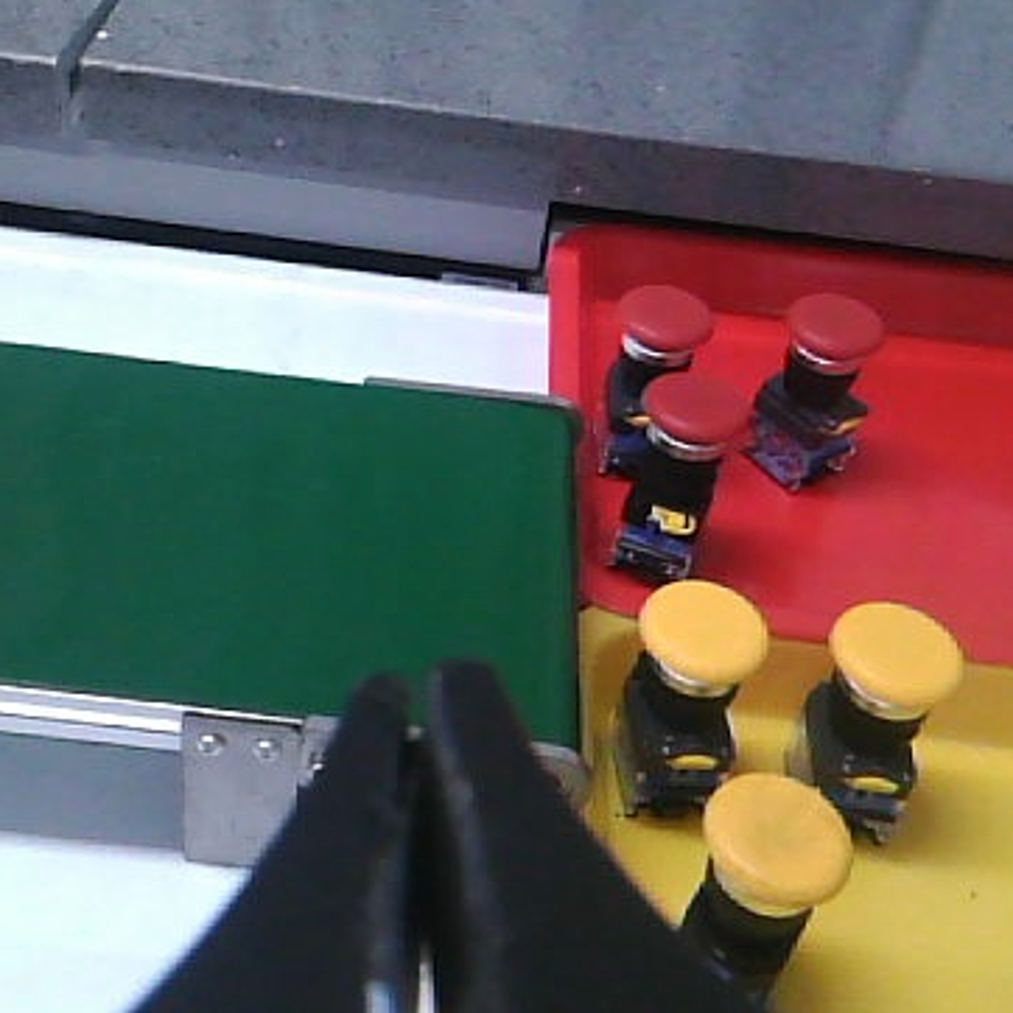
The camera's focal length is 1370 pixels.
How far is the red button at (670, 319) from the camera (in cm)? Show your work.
Real size ≈ 3.6 cm
Opposite edges: (619, 319), (712, 319)
Apparent size = 712 - 619 = 93 px
Depth = focal length * real size / apparent size = 1370 * 3.6 / 93 = 53.0 cm
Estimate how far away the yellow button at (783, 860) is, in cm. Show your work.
Real size ≈ 3.5 cm
Opposite edges: (759, 773), (797, 910)
Apparent size = sqrt((797 - 759)^2 + (910 - 773)^2) = 142 px
Depth = focal length * real size / apparent size = 1370 * 3.5 / 142 = 33.8 cm
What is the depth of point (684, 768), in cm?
42.1
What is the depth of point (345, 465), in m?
0.460
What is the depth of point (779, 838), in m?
0.354
